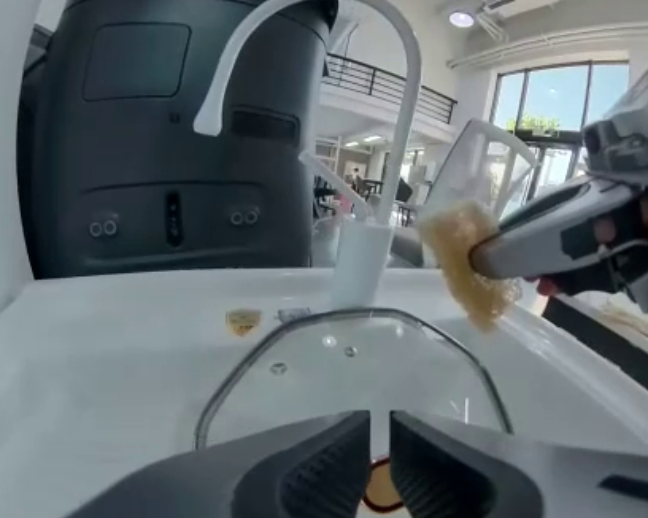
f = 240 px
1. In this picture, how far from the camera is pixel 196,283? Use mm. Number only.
284
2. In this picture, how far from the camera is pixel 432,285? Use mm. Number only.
353
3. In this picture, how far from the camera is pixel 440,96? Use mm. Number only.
5392
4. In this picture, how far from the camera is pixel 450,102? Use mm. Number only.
5455
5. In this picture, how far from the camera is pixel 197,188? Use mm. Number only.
392
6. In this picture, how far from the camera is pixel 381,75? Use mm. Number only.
5308
